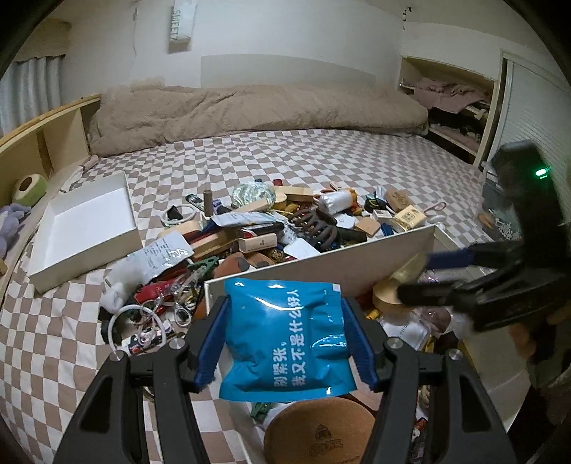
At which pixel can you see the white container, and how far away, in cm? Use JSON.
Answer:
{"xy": [375, 257], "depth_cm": 24.0}

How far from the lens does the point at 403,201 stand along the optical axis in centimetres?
48.1

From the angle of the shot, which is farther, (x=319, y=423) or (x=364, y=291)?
(x=364, y=291)

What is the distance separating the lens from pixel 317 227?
1.105 feet

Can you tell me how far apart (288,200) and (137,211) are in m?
0.356

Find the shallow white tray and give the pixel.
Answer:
[85, 221]

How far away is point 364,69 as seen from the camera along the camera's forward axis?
3.464ft

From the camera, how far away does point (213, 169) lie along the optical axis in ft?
1.929

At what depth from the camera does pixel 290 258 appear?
322 mm

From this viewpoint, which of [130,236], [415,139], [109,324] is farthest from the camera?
[415,139]

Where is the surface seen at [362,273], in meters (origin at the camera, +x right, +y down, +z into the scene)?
(0.094, 0.034, 0.249)

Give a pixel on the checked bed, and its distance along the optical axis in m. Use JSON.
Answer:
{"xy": [321, 160], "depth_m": 0.679}

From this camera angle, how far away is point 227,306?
0.349 feet

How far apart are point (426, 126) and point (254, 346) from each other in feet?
5.274

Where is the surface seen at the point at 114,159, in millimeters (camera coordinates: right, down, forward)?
(-676, -343, 635)

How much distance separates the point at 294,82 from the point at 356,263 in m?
1.260

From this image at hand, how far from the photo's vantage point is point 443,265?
178mm

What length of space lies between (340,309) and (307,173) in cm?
54.0

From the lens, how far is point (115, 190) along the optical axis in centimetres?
48.0

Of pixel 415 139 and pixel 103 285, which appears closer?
pixel 103 285
